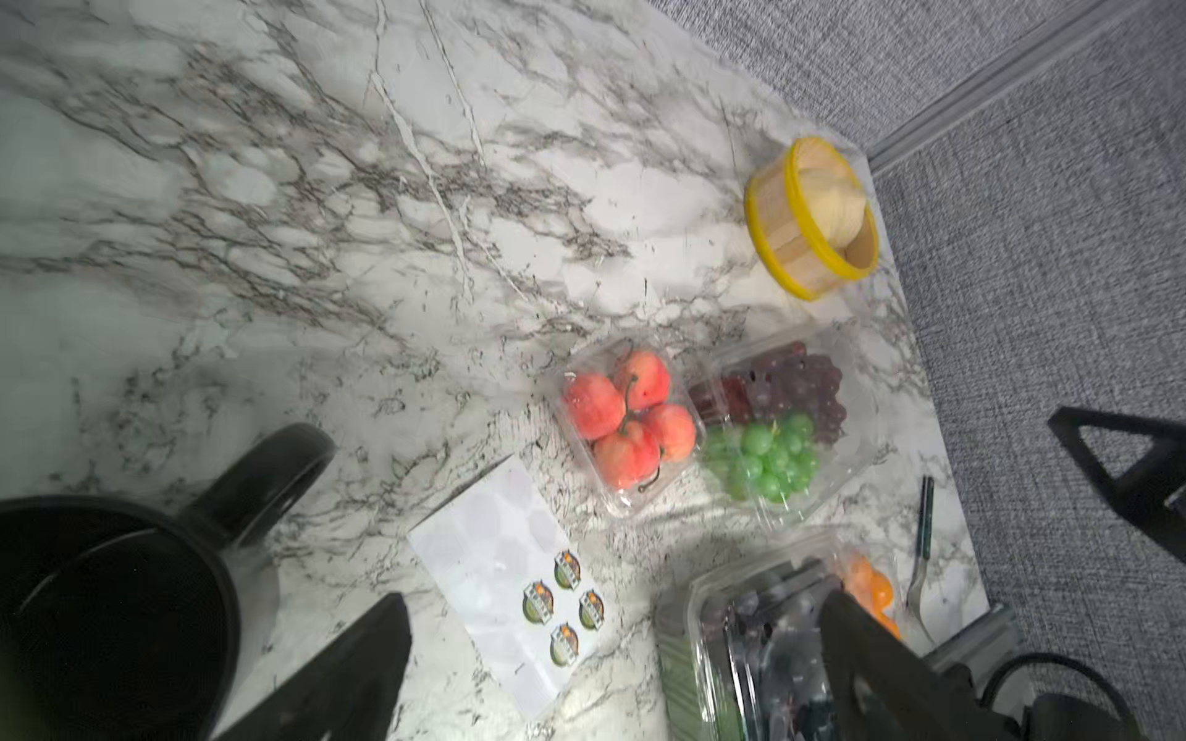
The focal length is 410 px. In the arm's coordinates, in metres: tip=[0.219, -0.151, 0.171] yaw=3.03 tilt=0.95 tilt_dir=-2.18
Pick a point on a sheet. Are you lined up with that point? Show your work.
Sheet: at (514, 578)
Where the gripper would land if lowered straight down: (443, 565)
Offset right in the picture ≈ 0.040 m
Offset up in the picture ≈ -0.009 m
Picture right, in the arm's axes = (cos(yaw), sin(yaw)) = (cos(3.03), sin(3.03)) = (-0.994, 0.111)
Picture up, in the arm's axes = (-sin(yaw), cos(yaw)) = (-0.111, -0.994)
Move = offset right · picture right + offset up · picture up = 0.040 · (-0.994, 0.111) + (-0.009) · (-0.111, -0.994) = (-0.039, 0.013) m
Goal = tip + move = (0.219, -0.151) + (-0.039, 0.013) = (0.180, -0.138) m
Length of the move = √((-0.039)² + 0.013²) = 0.041 m
Lined up (within 0.02 m)? 0.041 ≥ 0.02, so no
